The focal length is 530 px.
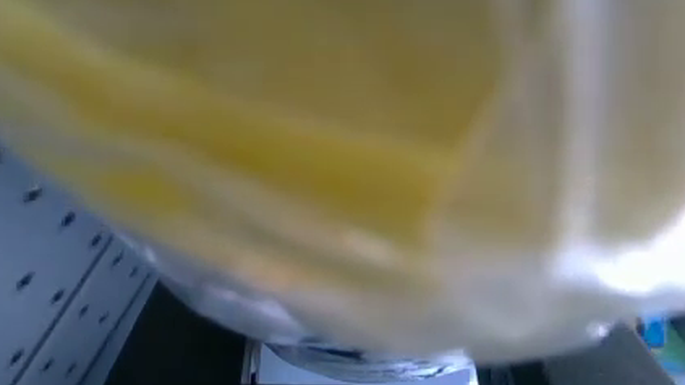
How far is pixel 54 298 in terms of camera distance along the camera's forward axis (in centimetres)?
20.2

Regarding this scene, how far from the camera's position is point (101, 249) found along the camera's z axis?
0.221 m

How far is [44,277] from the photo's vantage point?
7.48 inches

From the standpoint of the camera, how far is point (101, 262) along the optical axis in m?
0.224

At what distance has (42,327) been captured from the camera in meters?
0.203
